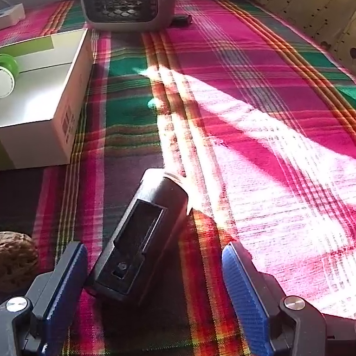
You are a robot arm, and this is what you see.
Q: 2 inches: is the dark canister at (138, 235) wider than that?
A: No
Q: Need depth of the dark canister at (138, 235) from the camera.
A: 115 millimetres
